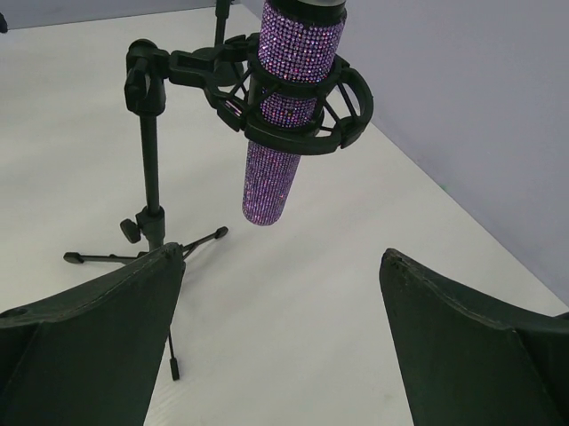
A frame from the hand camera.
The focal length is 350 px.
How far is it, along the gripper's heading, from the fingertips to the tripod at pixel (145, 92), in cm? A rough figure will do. That'd be 8 centimetres.
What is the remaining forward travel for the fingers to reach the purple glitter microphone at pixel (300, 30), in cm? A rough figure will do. Roughly 9 centimetres ahead of the tips.
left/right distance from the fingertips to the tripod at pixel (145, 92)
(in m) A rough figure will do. Best guess: 0.07 metres left.
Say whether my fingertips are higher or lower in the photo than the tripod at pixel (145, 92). In the photo, the fingertips appear lower than the tripod at pixel (145, 92).
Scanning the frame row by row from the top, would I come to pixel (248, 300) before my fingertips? No.
